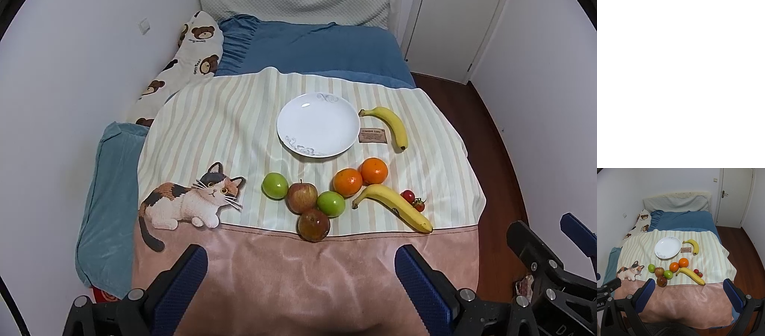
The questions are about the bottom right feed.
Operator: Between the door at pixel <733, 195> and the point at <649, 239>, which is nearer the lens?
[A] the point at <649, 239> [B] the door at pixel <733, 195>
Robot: A
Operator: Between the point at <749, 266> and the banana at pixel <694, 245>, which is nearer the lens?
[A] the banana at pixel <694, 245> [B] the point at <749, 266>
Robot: A
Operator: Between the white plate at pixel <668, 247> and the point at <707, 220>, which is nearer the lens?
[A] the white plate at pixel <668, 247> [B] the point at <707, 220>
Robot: A
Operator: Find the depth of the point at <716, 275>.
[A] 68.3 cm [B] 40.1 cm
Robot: B
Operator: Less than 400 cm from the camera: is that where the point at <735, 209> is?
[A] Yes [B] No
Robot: A
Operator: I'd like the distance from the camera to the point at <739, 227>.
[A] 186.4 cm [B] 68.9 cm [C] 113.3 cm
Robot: A
